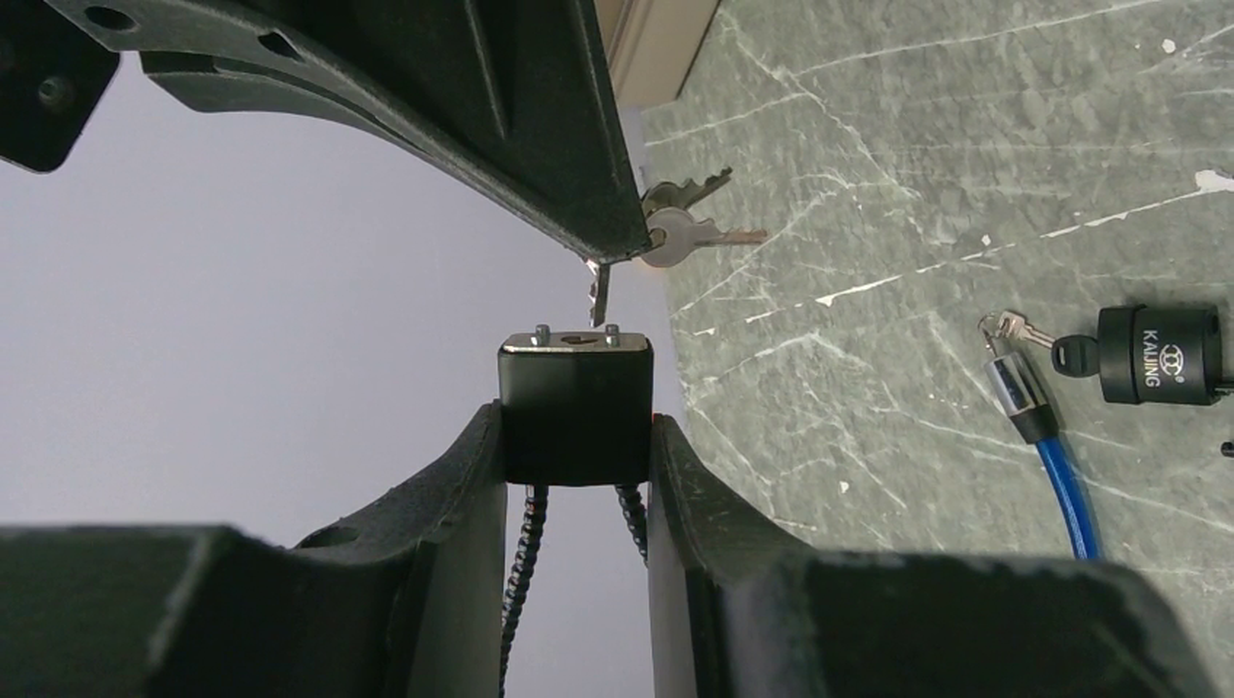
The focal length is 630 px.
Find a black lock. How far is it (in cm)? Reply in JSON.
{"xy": [576, 374], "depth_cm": 13.3}
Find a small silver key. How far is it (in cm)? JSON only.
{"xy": [1013, 323], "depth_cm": 43.6}
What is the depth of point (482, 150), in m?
0.131
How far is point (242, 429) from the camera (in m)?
0.638
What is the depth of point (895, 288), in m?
0.525
